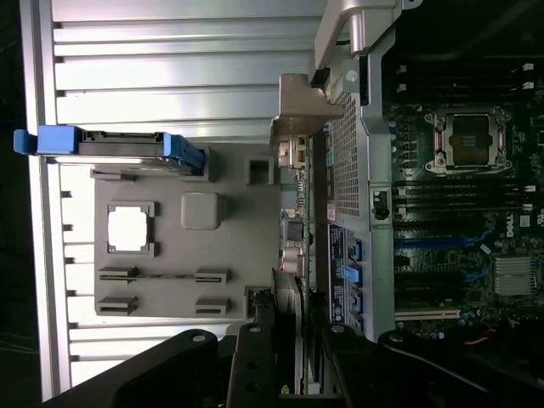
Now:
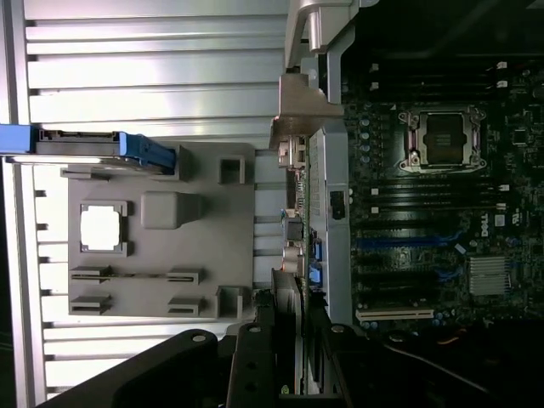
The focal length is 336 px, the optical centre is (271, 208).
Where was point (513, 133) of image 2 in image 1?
[538, 134]
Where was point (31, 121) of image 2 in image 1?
[57, 122]
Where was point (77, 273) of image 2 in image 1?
[105, 273]
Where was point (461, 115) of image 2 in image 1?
[487, 116]
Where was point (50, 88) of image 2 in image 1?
[76, 90]
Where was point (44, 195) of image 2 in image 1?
[70, 195]
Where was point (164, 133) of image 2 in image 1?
[190, 134]
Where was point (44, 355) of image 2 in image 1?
[70, 356]
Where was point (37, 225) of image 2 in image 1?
[63, 226]
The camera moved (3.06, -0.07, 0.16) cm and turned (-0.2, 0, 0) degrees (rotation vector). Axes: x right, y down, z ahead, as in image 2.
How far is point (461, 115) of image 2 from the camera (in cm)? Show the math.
Same point in image 1: (487, 116)
Lens distortion: small
Corrected for the turn = (487, 116) rotated by (0.2, 0, 0) degrees = (487, 115)
Parallax in x = 487 - 461 = 26 px
Pixels from centre = 487 - 271 = 216 px
Depth = (focal length * move right - pixels from centre * move ahead) / parallax = (336 * 3.06 - 216 * 0.16) / 26 = (1028.16 - 34.56) / 26 = 993.6 / 26 = 38.2 cm
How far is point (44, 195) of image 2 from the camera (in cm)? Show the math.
Same point in image 1: (70, 195)
Lens distortion: small
Corrected for the turn = (70, 195) rotated by (0.2, 0, 0) degrees = (70, 194)
Parallax in x = 70 - 44 = 26 px
Pixels from centre = 70 - 271 = -201 px
Depth = (focal length * move right - pixels from centre * move ahead) / parallax = (336 * 3.06 - (-201) * 0.16) / 26 = (1028.16 - (-32.16)) / 26 = 1060.32 / 26 = 40.8 cm
